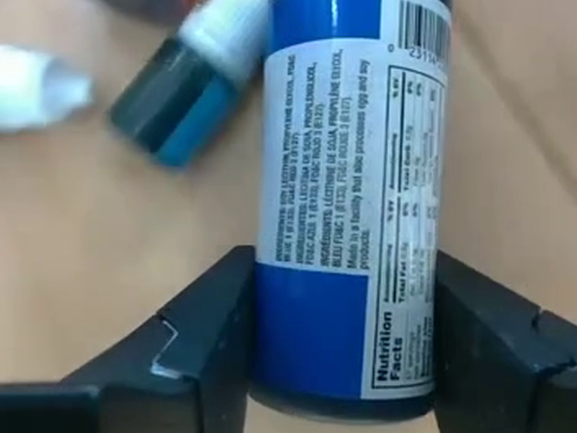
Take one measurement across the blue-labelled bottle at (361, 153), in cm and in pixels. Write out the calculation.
Actual span ≈ 3.0 cm
Opposite edges: (263, 149), (441, 158)
Span in the image = √((441 − 263)² + (158 − 149)²) = 178 px
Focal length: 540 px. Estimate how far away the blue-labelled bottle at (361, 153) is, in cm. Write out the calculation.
Depth = focal length × actual span ÷ span in the image = 540 × 3.0 ÷ 178 = 9.1 cm
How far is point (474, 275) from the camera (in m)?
0.090
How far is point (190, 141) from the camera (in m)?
0.106
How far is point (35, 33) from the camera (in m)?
0.124
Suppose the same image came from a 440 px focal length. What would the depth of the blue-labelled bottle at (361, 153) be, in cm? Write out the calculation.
Depth = focal length × actual span ÷ span in the image = 440 × 3.0 ÷ 178 = 7.4 cm
